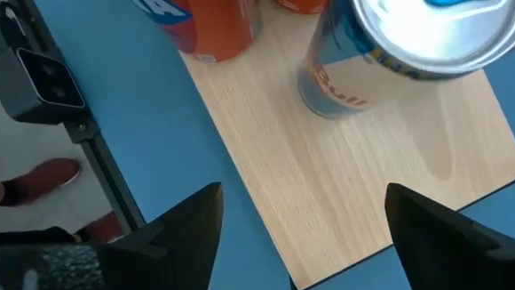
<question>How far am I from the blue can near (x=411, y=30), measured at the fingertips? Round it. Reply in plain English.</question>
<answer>The straight-line distance between the gripper tips and the blue can near (x=411, y=30) is 0.06 meters.</answer>
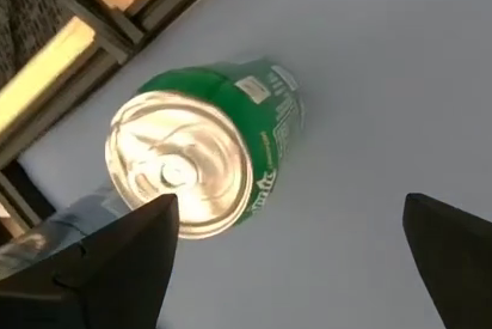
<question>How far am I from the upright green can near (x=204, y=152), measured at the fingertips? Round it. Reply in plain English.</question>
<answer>The straight-line distance between the gripper tips and the upright green can near (x=204, y=152) is 0.03 meters.</answer>
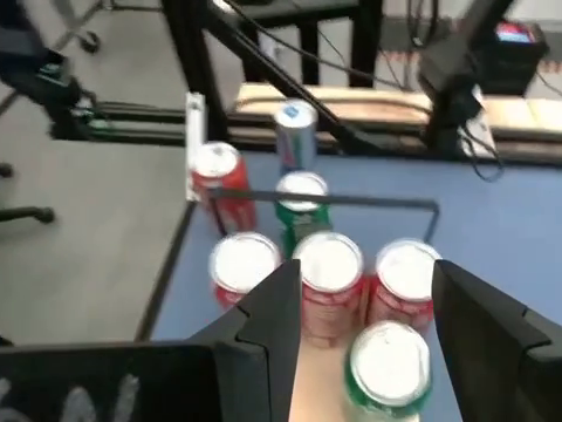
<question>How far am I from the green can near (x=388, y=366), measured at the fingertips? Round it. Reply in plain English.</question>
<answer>The straight-line distance between the gripper tips and the green can near (x=388, y=366) is 0.17 meters.</answer>
